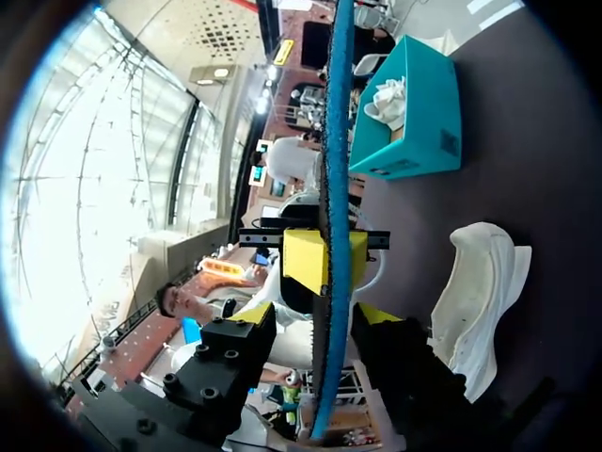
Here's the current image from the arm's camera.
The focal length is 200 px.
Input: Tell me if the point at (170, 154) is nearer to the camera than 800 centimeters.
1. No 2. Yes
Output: 2
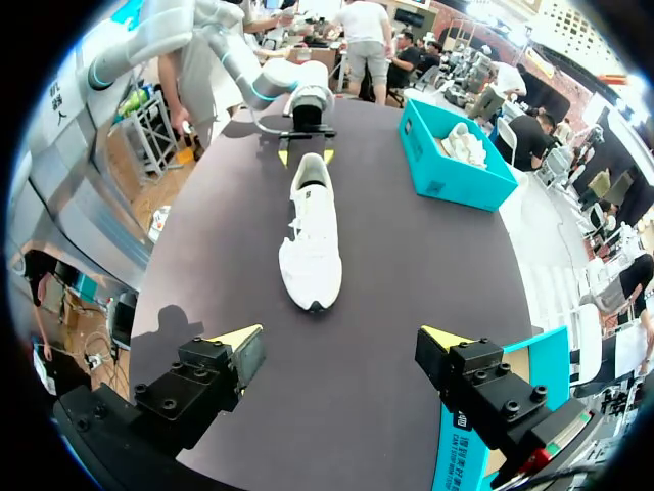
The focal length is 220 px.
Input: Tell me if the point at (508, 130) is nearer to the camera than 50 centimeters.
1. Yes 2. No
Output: 2
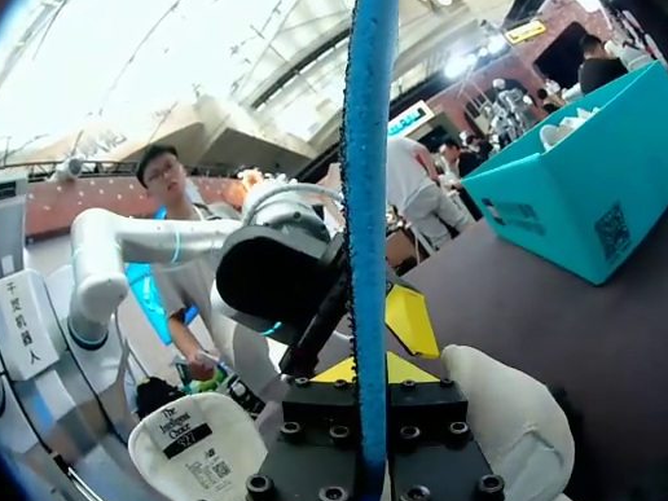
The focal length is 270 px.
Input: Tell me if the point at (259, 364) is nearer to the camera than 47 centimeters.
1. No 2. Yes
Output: 1
